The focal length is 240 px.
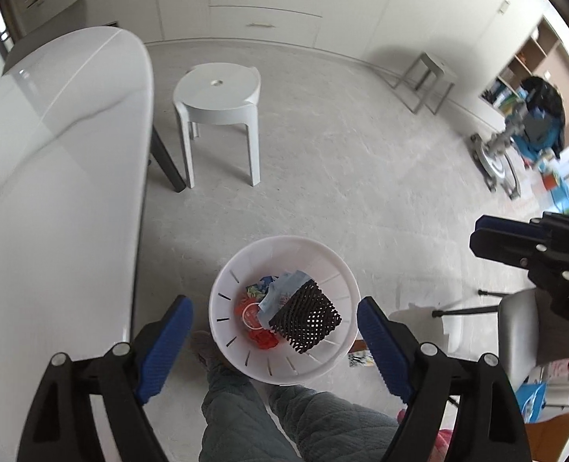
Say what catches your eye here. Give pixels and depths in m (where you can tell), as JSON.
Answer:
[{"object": "white plastic stool", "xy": [217, 91], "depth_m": 0.640}, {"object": "white oval table", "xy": [43, 179]}, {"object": "white slotted trash bin", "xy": [341, 274], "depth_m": 0.420}, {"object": "black foam net", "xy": [304, 318]}, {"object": "grey chair", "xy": [515, 329]}, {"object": "snack wrapper", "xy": [359, 358]}]

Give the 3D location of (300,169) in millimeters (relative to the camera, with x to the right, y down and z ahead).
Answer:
(73, -283, 1091)

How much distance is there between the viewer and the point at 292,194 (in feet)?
3.42

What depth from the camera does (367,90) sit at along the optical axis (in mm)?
1415

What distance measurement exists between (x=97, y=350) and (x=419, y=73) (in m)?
2.31

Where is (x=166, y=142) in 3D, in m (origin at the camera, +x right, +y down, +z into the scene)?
(-0.574, -0.440, 1.035)

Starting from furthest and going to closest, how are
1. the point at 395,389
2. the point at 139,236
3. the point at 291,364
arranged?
the point at 291,364
the point at 139,236
the point at 395,389

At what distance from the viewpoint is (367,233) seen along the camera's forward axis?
103.8 centimetres

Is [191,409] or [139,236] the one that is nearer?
[139,236]

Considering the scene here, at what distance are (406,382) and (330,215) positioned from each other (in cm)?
99.0

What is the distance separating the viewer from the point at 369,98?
138.0cm

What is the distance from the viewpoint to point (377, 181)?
1147 mm

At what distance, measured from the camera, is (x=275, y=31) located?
1.33m

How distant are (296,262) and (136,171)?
0.35 m

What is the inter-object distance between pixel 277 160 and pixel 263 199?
21.7cm

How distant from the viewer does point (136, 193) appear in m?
0.18

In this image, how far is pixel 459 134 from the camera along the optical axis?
1.50m

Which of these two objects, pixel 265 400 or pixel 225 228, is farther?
pixel 225 228
